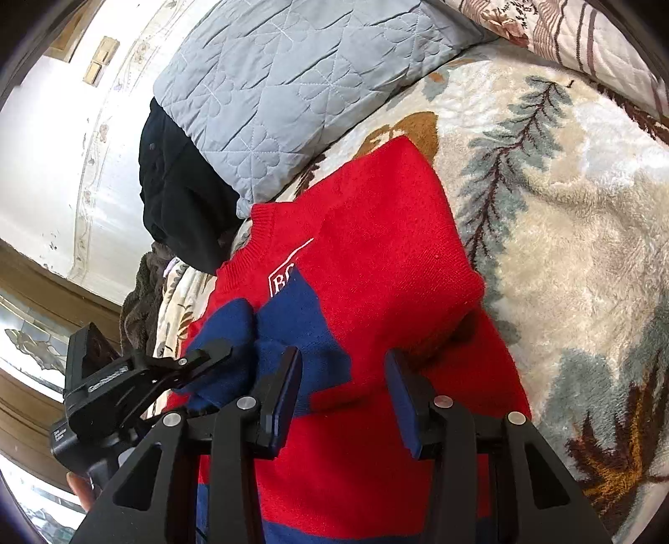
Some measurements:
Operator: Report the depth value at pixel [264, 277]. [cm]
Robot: approx. 26.9 cm
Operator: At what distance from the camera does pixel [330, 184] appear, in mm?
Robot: approx. 236 mm
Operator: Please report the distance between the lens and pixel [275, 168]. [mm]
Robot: approx. 318 mm
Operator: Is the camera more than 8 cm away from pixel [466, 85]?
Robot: yep
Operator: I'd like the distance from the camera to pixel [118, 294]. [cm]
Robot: approx. 95.4 cm
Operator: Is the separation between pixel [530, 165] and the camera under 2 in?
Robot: nope
